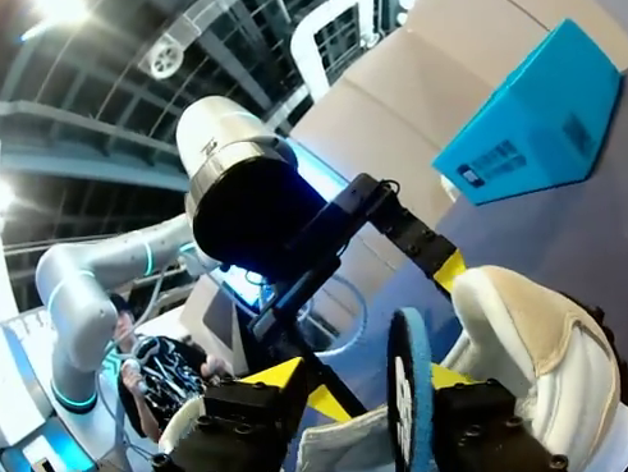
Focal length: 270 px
Which of point <288, 86> and point <377, 288> is the camera farther from?
Point <288, 86>
So how far away from us is point <448, 221> in this picture? A rough figure will do.
66 cm
In three-dimensional space, how far apart are point <390, 246> and point <448, 221>? A rough figure will do.
130 cm
